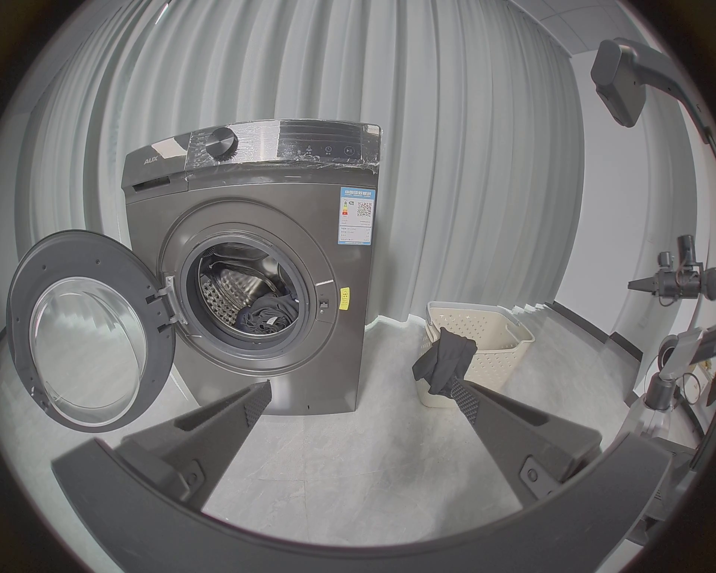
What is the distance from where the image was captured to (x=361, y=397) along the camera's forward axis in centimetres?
69.9

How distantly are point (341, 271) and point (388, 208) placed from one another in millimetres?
673

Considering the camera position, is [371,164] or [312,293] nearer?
[371,164]

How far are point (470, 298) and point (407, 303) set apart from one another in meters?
0.52

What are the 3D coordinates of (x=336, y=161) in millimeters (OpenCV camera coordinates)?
(-37, -220, 305)

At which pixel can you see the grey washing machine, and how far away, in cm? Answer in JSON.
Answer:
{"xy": [313, 313], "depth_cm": 44.1}

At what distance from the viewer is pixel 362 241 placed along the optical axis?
1.260 feet

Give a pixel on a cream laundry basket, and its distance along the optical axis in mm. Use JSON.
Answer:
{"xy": [514, 340], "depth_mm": 616}

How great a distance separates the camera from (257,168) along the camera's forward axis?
29.2 centimetres

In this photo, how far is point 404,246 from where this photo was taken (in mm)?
1036

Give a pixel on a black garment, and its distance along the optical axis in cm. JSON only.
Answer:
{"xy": [447, 359], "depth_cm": 49.5}

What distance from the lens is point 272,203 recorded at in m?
0.33

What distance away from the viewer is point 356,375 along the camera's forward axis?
0.54 meters

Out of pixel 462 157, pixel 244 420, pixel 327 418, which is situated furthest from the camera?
pixel 462 157

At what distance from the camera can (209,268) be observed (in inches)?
24.78

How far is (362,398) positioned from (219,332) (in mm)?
562

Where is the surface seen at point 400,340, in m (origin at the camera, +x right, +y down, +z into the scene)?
(0.242, 0.306, 1.057)

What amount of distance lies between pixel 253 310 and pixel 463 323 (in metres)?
0.81

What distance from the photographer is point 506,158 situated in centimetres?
86.4

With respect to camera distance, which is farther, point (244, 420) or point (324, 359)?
point (324, 359)
